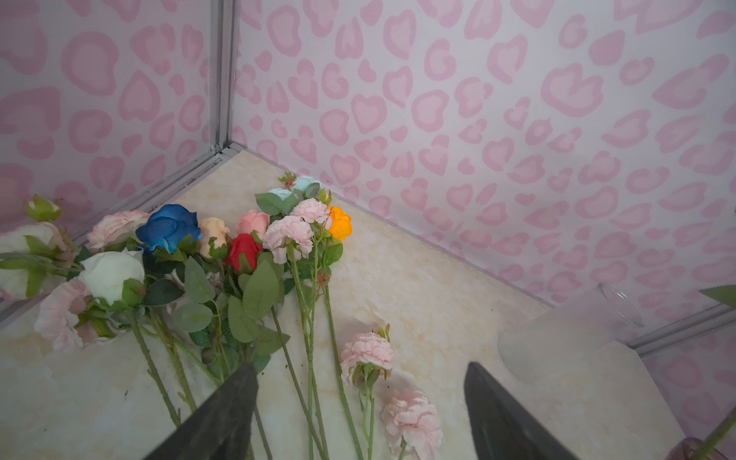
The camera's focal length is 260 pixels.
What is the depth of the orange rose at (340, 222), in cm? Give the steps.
True span ≈ 5.9 cm
Edges: (340, 208), (340, 240)
Apparent span = 240 - 208 = 32 px
Distance from the camera = focal length * true span / apparent span = 260 * 5.9 / 32 = 47.9 cm
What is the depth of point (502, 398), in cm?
7.3
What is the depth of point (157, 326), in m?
0.278
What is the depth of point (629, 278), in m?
0.601
